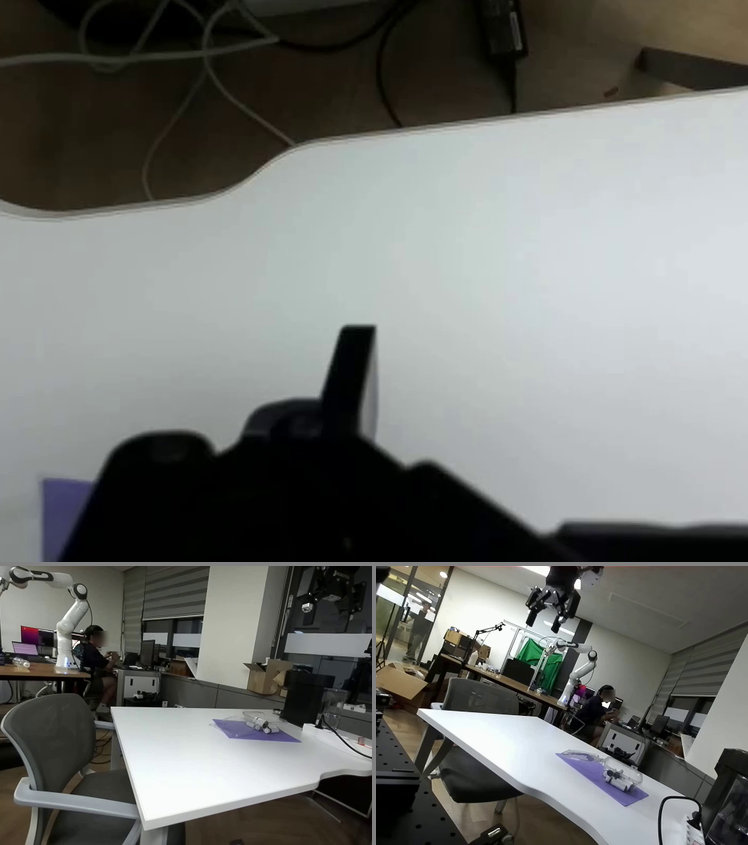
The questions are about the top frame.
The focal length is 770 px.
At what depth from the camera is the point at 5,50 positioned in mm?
1443

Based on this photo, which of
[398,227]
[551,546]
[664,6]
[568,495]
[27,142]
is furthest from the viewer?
[27,142]

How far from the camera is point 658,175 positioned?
517mm

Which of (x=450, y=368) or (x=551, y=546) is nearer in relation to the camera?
(x=551, y=546)

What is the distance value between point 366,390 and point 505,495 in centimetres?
50.8

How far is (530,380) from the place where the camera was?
57.4 centimetres

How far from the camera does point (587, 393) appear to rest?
574 millimetres

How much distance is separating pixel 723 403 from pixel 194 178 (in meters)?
1.137

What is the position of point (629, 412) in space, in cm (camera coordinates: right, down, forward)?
(19.7, 10.2, 57.8)

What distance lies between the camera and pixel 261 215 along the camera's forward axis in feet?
1.790

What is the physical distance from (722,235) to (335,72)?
990 millimetres

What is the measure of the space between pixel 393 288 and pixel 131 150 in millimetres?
1065

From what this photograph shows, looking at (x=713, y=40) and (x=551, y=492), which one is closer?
(x=551, y=492)

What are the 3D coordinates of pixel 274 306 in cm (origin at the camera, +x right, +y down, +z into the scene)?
(-7.1, 1.9, 56.8)

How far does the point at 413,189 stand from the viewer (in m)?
0.532

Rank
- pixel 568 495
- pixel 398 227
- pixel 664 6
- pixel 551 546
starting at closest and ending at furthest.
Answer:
pixel 551 546 → pixel 398 227 → pixel 568 495 → pixel 664 6

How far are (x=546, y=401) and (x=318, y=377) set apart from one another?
174mm

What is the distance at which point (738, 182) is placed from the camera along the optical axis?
51.5 centimetres

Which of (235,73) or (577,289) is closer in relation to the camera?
(577,289)

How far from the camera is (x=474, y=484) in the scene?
606mm

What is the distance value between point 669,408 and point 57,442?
470 millimetres

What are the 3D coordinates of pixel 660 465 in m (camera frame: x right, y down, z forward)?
(0.226, 0.146, 0.592)

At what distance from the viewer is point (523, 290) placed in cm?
55.1
